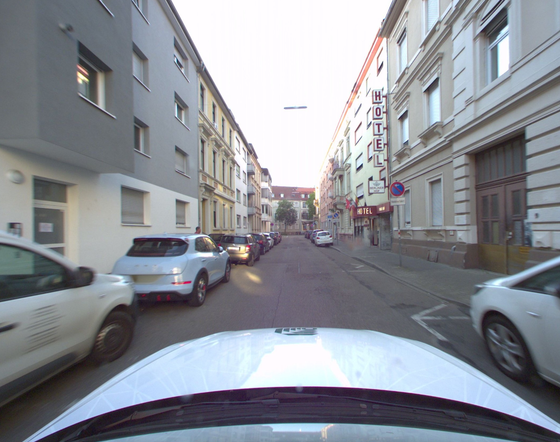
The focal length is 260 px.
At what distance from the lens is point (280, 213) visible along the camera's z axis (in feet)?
263

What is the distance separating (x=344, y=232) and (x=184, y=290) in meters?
26.5

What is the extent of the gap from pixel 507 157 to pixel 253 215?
32018mm

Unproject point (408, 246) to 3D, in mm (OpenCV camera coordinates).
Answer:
(6701, 1327, 13103)

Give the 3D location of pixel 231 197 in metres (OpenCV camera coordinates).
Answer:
(-4.47, -2.17, 24.76)

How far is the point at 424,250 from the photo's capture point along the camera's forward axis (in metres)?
11.4

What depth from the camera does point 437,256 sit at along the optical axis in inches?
405

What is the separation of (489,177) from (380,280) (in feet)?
15.8

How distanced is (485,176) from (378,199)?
33.8 feet

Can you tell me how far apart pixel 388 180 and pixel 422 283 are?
10828 mm

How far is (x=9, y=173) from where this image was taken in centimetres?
555

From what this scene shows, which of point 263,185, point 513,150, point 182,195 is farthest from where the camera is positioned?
point 263,185

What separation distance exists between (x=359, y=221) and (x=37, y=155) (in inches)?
875

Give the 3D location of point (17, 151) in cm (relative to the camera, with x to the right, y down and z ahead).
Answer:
(-550, -145, 579)

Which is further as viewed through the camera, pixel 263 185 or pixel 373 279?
pixel 263 185

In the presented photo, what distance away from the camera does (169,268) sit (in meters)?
5.17

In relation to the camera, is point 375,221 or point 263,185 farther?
point 263,185

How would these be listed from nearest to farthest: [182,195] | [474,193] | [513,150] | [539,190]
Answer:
[539,190]
[513,150]
[474,193]
[182,195]

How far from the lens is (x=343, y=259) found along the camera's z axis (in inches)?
530

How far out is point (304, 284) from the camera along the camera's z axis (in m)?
7.23

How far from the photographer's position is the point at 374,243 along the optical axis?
2040 cm

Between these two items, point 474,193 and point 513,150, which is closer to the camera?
point 513,150

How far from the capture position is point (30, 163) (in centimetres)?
600
